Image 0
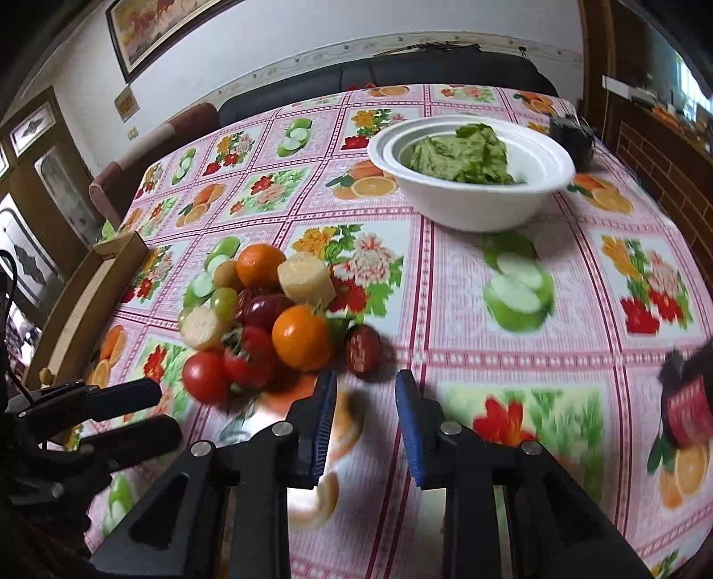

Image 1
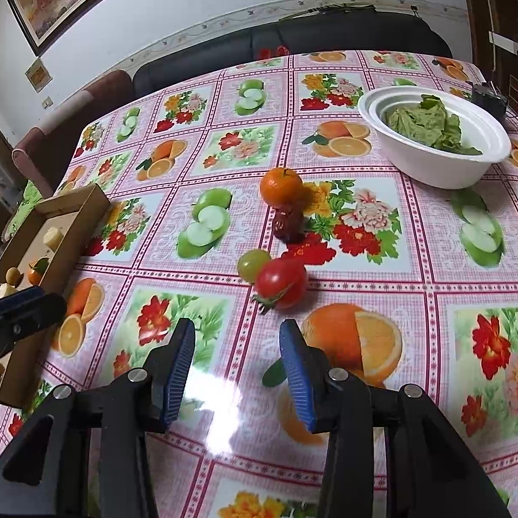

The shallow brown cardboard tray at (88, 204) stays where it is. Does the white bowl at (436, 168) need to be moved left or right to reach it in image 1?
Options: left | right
left

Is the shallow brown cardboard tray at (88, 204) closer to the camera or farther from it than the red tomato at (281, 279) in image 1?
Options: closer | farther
farther

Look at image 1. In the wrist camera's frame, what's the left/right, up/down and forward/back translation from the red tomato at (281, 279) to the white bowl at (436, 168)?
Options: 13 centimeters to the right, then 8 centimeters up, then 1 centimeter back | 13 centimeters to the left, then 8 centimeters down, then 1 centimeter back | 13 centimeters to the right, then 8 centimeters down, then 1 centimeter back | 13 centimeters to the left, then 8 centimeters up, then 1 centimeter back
13 centimeters to the right, then 8 centimeters up, then 1 centimeter back

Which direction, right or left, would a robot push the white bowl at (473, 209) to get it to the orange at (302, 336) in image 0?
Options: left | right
left

